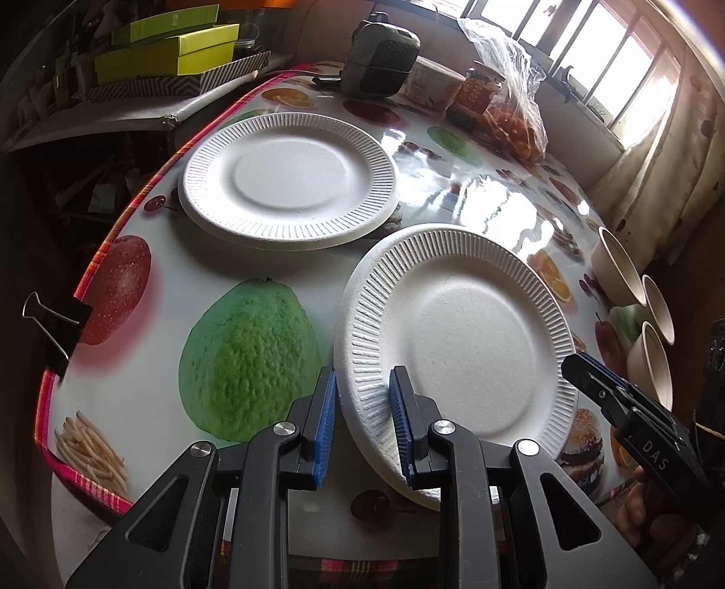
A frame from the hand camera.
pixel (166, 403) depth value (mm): 106
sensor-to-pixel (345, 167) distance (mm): 217
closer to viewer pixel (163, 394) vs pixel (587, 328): pixel (163, 394)
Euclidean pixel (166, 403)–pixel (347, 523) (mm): 105
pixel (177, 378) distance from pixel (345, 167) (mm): 200
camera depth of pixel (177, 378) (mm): 114
